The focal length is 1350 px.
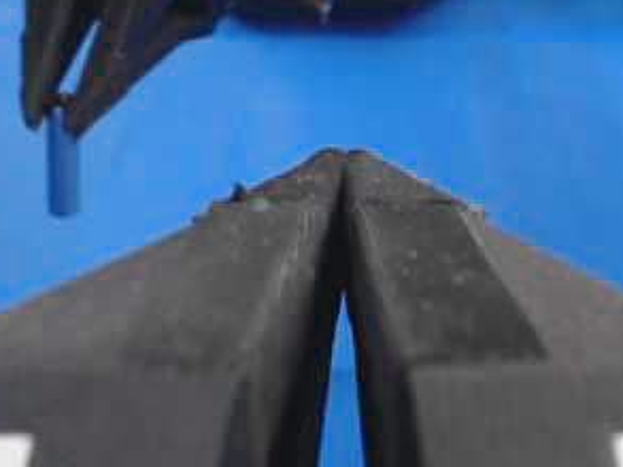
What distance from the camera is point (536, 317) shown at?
0.241ft

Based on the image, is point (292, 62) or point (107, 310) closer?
point (107, 310)

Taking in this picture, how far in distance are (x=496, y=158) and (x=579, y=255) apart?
7.6 centimetres

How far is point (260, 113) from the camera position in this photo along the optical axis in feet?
2.15

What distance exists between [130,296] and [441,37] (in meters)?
0.66

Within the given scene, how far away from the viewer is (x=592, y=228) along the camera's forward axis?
0.59 m

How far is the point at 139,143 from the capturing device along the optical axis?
2.073 ft

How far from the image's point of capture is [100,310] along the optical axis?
74 mm

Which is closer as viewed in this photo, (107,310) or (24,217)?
(107,310)

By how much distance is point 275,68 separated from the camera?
69.0cm

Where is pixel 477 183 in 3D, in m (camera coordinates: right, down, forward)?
(0.076, -0.023, 0.617)

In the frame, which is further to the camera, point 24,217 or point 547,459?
point 24,217

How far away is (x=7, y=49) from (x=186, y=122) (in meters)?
0.12

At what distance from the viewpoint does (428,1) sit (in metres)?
0.75

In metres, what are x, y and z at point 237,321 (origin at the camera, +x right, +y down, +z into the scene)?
(-0.004, 0.005, 0.073)

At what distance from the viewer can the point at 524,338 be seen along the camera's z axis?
70 millimetres

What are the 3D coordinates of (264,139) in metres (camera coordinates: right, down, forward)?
(-0.022, -0.045, 0.638)

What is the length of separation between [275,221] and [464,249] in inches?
0.59

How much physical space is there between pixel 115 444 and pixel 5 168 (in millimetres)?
575

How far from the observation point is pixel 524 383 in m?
0.06

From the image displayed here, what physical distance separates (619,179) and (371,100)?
0.420ft
